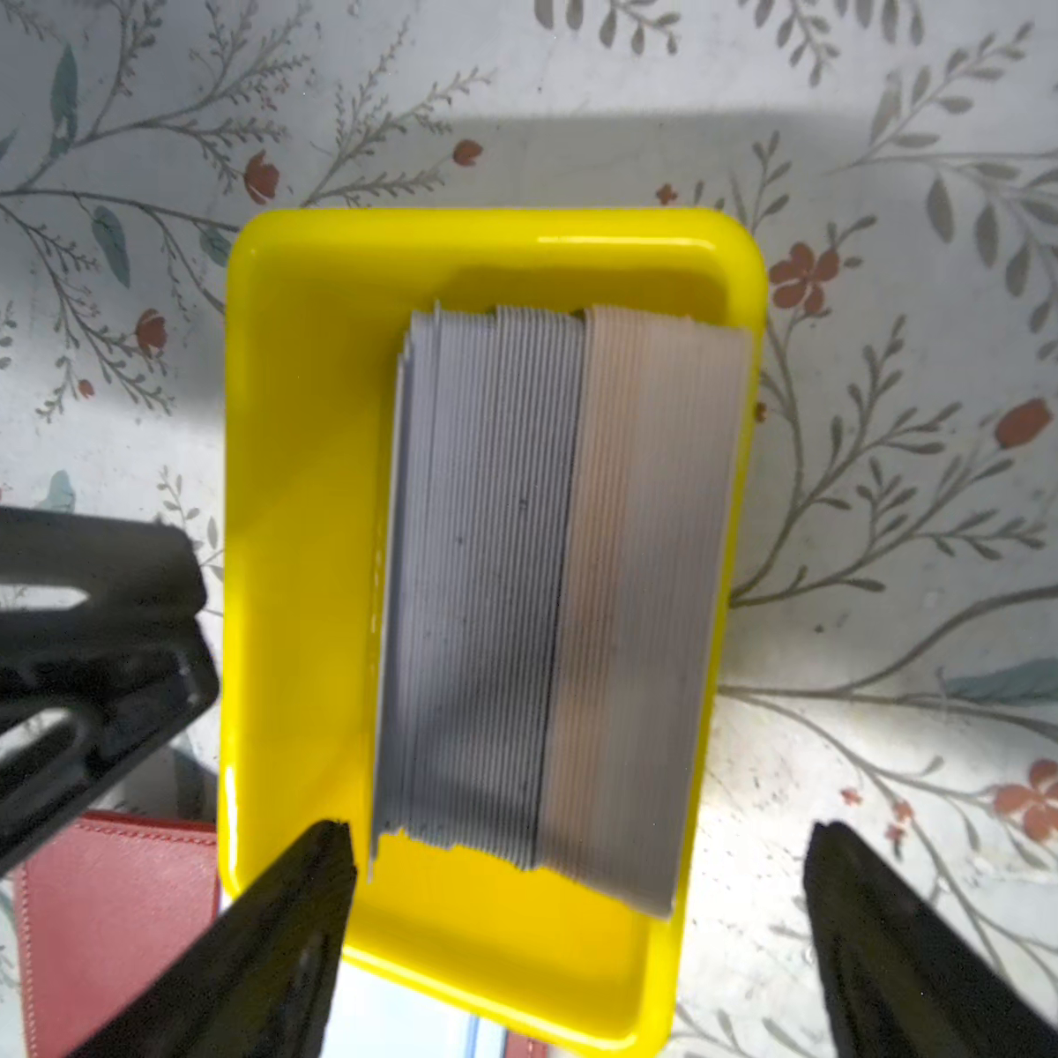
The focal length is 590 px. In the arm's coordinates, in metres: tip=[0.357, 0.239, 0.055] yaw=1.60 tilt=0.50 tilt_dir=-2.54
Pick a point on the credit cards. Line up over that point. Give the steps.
Credit cards: pixel (551, 588)
Where the gripper would land: (589, 858)
Error right in the picture ≈ -0.005 m
Error up in the picture ≈ 0.041 m
Picture right, in the arm's axes = (cos(yaw), sin(yaw)) = (cos(1.60), sin(1.60)) = (-0.029, 1.000)
Picture up, in the arm's axes = (-sin(yaw), cos(yaw)) = (-1.000, -0.029)
Move = error right × picture right + error up × picture up = -0.005 × (-0.029, 1.000) + 0.041 × (-1.000, -0.029) = (-0.041, -0.006) m
New position = tip + move = (0.357, 0.239) + (-0.041, -0.006) = (0.316, 0.233) m
Distance to move = √((-0.041)² + (-0.006)²) = 0.041 m
Already lined up (within 0.02 m)? 0.041 ≥ 0.02, so no
